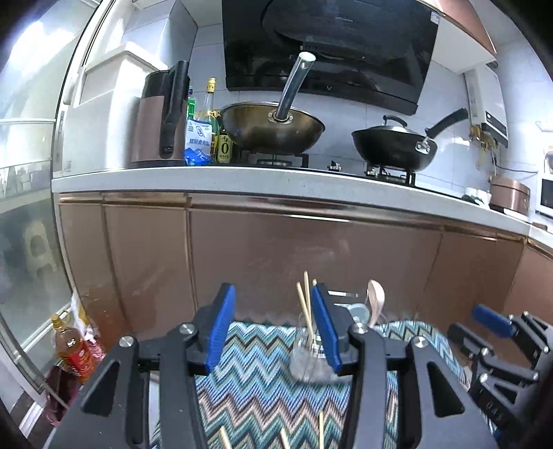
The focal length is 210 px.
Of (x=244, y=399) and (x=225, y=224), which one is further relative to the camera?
(x=225, y=224)

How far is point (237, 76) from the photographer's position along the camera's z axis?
29.05 inches

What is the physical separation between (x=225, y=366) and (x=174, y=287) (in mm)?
225

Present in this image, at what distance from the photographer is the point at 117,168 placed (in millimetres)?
410

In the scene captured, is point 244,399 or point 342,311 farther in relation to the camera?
point 244,399

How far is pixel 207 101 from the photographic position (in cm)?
63.4

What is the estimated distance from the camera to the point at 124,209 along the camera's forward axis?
401 millimetres

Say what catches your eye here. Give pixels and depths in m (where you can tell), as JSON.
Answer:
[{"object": "pink spoon", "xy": [375, 301], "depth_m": 0.291}, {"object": "clear glass jar", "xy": [306, 356]}, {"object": "pale blue spoon", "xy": [358, 311], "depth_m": 0.303}, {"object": "zigzag-patterned cloth", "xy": [256, 383], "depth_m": 0.300}]

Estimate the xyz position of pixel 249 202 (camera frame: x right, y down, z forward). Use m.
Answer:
(-0.045, -0.054, 0.383)

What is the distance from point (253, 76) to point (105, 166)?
711mm

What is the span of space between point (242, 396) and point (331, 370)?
0.505 feet

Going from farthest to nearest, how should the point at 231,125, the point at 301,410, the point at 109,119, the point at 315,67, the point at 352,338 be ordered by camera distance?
the point at 315,67 → the point at 231,125 → the point at 109,119 → the point at 301,410 → the point at 352,338

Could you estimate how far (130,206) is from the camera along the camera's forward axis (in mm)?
398

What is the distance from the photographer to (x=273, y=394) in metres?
0.280

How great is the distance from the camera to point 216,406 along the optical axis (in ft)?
0.797

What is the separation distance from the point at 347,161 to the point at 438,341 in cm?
80.8

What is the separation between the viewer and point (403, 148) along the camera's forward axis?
0.514 m

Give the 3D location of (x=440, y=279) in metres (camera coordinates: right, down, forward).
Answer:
(0.435, 0.122, 0.416)
